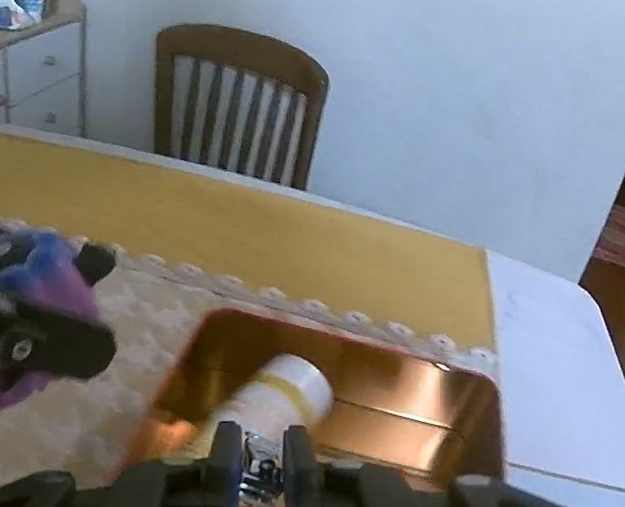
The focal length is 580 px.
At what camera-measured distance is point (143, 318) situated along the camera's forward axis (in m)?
0.413

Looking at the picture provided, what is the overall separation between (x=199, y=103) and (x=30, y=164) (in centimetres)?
73.5

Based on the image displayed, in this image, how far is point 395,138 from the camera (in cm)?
125.2

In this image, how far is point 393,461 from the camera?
13.92 inches

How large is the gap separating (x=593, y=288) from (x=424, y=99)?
131.9 cm

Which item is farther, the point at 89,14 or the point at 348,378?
the point at 89,14

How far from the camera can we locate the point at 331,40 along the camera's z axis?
117.0cm

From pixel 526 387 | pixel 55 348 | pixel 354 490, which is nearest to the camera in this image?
pixel 354 490

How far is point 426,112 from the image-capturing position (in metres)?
1.208

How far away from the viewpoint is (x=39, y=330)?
0.437 feet

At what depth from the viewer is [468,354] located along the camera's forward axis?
17.38 inches

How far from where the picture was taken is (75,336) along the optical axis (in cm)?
14.6

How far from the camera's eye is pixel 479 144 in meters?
1.219

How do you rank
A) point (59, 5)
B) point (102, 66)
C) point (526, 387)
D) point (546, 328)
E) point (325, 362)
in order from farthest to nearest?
point (102, 66)
point (59, 5)
point (546, 328)
point (526, 387)
point (325, 362)

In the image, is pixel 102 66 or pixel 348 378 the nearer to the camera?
pixel 348 378

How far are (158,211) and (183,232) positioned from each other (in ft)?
0.145

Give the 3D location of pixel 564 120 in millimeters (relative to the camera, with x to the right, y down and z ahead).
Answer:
(541, -291, 1151)

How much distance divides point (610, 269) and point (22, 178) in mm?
2322

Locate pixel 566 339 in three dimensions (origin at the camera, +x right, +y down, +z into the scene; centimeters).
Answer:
(23.1, 7.4, 48.9)

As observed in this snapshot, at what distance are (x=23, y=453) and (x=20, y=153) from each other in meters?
0.418

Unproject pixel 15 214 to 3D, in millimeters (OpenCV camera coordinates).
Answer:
(-277, -41, 498)

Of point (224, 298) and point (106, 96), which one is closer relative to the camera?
point (224, 298)

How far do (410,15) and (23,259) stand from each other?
3.648 ft
